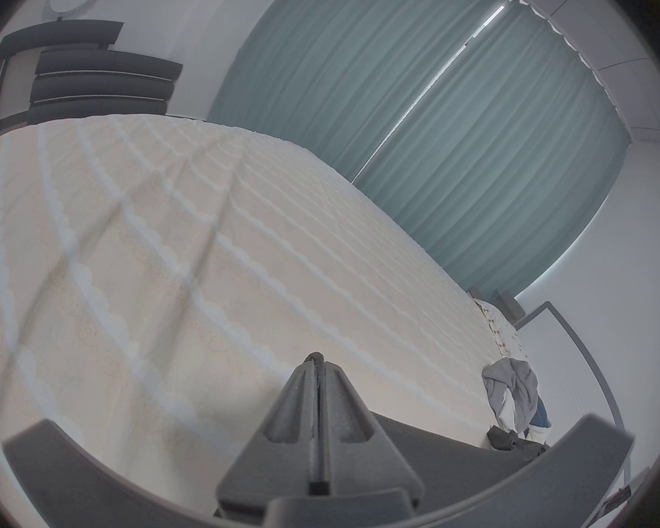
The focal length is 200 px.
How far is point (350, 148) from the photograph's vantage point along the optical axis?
4.371 feet

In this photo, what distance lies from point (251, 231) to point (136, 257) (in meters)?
0.15

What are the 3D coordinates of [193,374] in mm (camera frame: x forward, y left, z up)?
(111, 98, -81)

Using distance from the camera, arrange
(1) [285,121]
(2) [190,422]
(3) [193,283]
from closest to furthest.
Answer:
(2) [190,422] < (3) [193,283] < (1) [285,121]

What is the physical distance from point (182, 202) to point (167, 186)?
4.2cm

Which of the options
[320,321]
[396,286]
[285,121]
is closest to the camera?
[320,321]

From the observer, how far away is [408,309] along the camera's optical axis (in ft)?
1.32

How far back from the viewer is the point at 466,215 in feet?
4.23

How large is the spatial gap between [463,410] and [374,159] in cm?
146.8

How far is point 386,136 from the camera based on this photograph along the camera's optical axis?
123.3 cm

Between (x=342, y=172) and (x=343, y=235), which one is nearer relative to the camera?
(x=343, y=235)

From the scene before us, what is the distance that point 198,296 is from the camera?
15.3 cm

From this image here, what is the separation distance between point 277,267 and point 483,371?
2.154 ft

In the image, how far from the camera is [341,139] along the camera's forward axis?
51.83 inches

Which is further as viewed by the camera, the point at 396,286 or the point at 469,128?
the point at 469,128

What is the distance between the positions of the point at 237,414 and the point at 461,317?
808 millimetres

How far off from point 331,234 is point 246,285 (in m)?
0.25

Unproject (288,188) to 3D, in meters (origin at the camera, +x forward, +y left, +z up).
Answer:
(0.453, 0.098, 0.185)

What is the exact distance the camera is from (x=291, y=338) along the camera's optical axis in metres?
0.19

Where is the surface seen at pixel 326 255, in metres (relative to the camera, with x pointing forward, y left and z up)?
(0.342, 0.006, 0.015)

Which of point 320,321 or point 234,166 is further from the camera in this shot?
point 234,166

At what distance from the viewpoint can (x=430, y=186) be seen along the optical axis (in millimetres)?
1289

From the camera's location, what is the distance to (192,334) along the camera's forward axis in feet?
0.42
